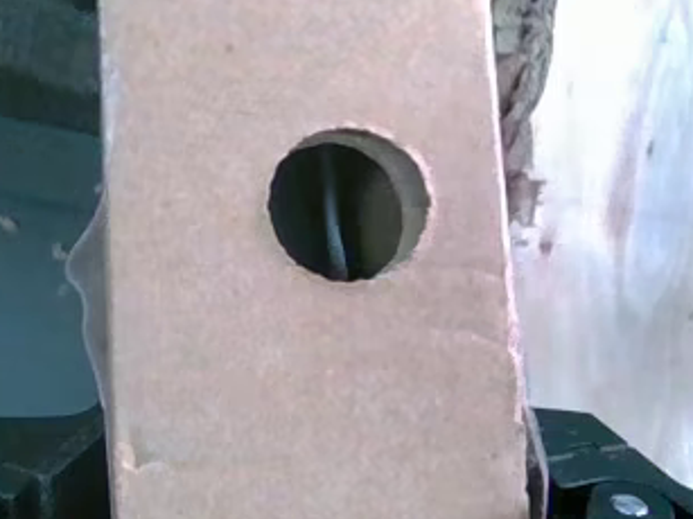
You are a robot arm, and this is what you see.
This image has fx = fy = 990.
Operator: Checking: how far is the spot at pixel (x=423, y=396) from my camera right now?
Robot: 119 mm.
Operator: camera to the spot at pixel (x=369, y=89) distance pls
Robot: 123 mm.
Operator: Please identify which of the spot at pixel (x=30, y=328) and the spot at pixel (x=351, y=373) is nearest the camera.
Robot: The spot at pixel (x=351, y=373).
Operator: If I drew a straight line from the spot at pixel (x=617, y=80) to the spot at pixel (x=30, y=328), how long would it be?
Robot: 866 mm.
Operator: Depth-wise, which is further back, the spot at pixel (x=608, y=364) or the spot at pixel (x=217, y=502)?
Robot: The spot at pixel (x=608, y=364).
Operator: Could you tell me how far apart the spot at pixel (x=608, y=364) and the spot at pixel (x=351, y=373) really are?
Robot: 1072 mm.
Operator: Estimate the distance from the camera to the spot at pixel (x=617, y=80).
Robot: 1184 mm.
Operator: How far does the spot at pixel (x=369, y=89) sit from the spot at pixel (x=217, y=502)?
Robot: 53 mm.
